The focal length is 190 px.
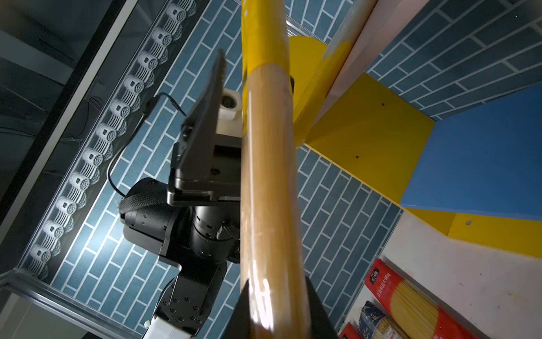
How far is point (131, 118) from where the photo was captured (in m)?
0.57

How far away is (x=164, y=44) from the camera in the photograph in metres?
0.58

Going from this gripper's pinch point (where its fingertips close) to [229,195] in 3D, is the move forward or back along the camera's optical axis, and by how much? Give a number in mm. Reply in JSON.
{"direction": "forward", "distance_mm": 46}

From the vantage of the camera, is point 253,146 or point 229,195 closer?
point 253,146

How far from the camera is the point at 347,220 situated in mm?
640

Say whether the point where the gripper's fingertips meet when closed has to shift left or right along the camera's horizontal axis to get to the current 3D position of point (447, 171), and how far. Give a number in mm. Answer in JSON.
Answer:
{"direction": "right", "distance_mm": 312}

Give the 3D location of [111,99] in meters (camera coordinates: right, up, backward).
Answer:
(-0.491, 0.219, -0.569)

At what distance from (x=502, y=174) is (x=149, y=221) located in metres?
0.45

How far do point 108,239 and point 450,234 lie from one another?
0.91m

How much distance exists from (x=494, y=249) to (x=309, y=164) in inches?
16.89

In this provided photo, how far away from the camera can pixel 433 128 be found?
43.2 centimetres

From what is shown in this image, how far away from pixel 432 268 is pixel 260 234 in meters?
0.53

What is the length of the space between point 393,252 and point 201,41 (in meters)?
0.82

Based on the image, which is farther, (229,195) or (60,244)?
(60,244)

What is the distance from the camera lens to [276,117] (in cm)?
8.7

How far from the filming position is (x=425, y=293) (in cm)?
41.6

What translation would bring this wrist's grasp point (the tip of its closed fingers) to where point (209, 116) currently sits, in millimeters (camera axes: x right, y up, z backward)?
(-36, 82, -11)

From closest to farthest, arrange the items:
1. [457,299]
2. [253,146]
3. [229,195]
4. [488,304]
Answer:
[253,146]
[229,195]
[488,304]
[457,299]

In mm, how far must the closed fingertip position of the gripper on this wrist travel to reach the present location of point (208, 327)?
689

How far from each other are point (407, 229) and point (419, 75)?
1.285ft

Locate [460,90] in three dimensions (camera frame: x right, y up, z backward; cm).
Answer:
(46.2, 20.5, -47.8)

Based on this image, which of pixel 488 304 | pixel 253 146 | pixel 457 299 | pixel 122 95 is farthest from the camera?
pixel 122 95

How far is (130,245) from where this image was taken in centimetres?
58.9

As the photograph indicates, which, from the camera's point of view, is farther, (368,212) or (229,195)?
(368,212)

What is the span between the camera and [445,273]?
402 millimetres

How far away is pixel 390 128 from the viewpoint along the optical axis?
0.42 metres

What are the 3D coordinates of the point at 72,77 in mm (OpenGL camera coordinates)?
(-1586, 733, -1497)
